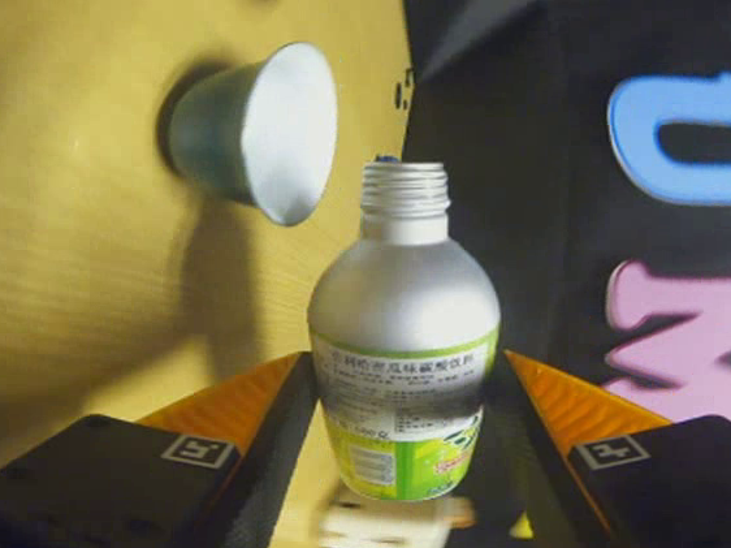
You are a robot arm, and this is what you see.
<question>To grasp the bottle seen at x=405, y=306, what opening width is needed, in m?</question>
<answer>0.056 m</answer>
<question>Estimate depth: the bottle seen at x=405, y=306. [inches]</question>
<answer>4.5 in</answer>
